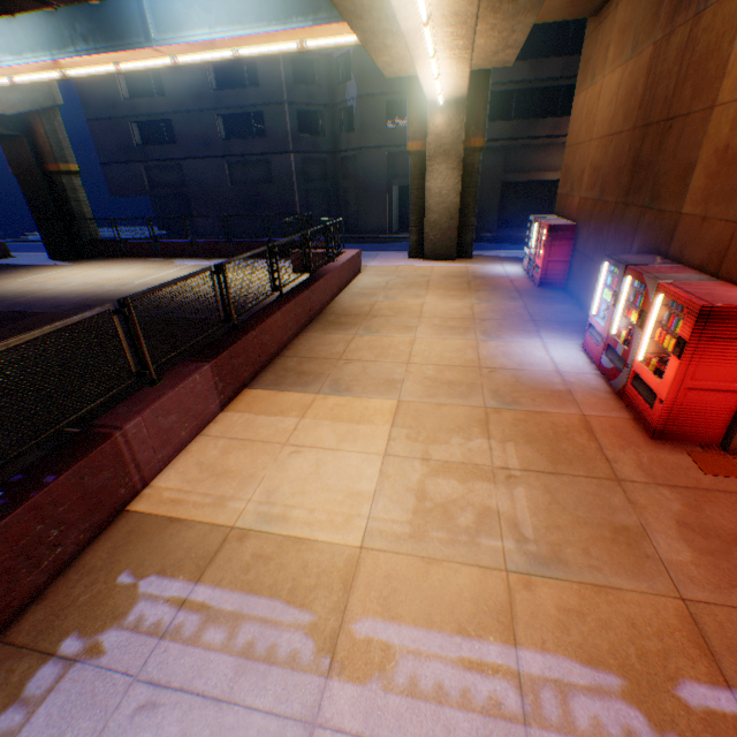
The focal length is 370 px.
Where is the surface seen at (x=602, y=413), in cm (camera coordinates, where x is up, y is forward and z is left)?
(-74, 598, -380)

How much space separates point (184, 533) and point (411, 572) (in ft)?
8.48

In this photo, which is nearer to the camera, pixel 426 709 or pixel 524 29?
pixel 426 709

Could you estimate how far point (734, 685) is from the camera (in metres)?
2.79

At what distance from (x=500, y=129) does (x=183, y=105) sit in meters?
22.7

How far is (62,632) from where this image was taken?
10.8 ft

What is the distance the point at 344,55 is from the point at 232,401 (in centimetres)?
2834

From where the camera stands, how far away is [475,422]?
5910 millimetres

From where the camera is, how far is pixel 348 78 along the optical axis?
85.3ft

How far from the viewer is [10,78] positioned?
14.5 meters

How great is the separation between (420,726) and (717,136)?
27.3ft

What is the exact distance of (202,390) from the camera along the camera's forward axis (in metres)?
5.88

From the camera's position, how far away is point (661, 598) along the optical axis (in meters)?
3.38

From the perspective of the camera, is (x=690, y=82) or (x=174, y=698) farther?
(x=690, y=82)

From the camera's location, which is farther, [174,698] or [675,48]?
[675,48]

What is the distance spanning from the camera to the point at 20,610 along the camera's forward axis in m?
3.46

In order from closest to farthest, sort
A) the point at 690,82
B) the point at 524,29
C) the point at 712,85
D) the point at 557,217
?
the point at 712,85
the point at 690,82
the point at 524,29
the point at 557,217

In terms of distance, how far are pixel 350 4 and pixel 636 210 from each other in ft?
24.4

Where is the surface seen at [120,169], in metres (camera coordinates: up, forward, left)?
(16.33, 30.30, 20.40)

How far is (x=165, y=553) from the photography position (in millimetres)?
3988

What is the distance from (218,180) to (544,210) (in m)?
25.5

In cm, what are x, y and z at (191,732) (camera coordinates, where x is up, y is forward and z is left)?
(-263, 266, 128)

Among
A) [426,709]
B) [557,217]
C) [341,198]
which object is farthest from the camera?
[341,198]
